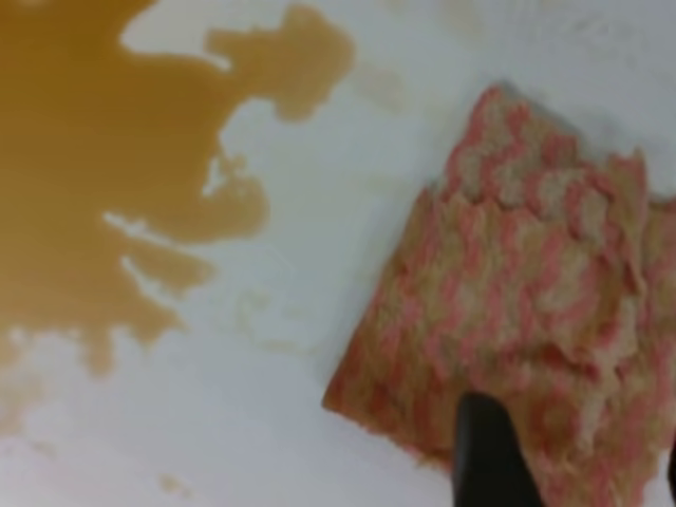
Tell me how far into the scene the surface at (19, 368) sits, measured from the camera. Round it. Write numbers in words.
Twenty-two centimetres

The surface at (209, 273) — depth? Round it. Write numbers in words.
Twenty-two centimetres

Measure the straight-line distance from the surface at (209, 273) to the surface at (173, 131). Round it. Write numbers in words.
Five centimetres

